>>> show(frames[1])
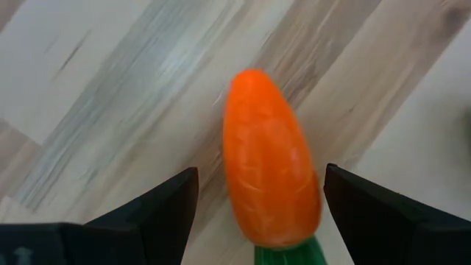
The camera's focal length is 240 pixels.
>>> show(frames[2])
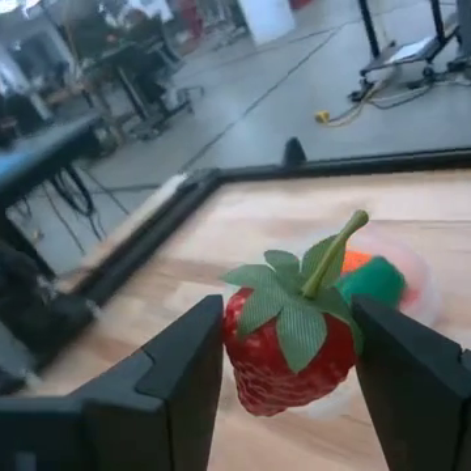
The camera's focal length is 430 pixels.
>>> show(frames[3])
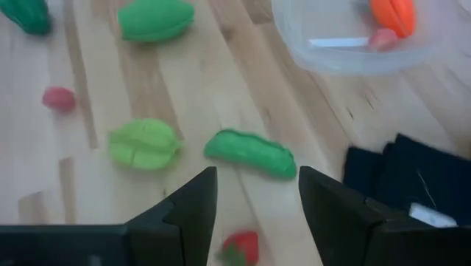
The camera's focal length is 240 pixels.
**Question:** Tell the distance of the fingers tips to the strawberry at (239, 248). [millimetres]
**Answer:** 112 millimetres

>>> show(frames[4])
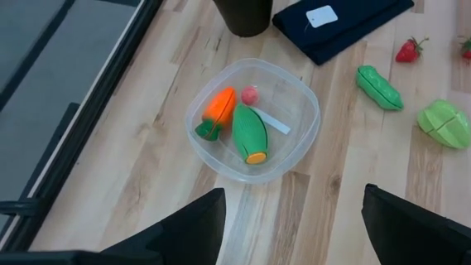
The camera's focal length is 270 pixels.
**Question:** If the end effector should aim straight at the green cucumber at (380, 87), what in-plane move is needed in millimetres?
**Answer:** 158 millimetres to the right; 8 millimetres up

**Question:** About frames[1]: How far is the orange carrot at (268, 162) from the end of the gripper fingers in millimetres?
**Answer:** 20 millimetres

